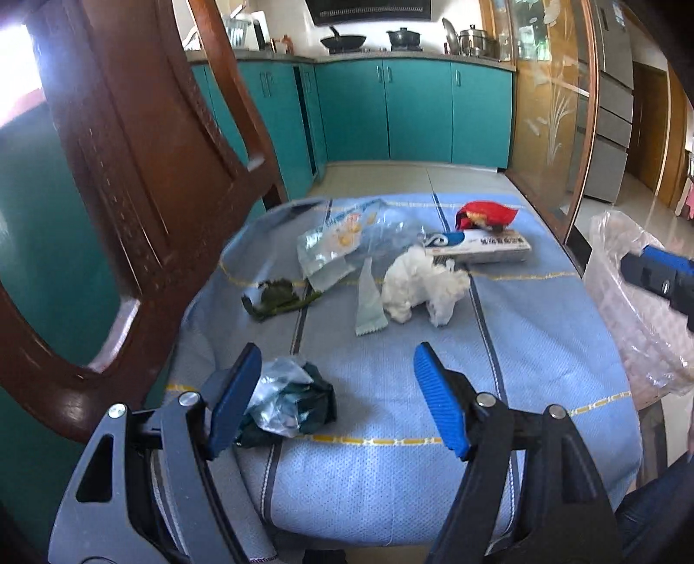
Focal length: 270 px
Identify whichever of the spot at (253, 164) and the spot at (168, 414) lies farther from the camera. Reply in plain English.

The farther one is the spot at (253, 164).

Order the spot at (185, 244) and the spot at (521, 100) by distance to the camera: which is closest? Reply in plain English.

The spot at (185, 244) is closest.

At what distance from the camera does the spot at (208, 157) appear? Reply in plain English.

About 23.1 centimetres from the camera.

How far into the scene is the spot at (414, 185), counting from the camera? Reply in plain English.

Close to 142.6 centimetres.

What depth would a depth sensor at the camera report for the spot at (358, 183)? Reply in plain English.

Roughly 148.9 centimetres.

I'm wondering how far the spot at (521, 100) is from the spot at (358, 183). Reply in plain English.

approx 122.5 centimetres

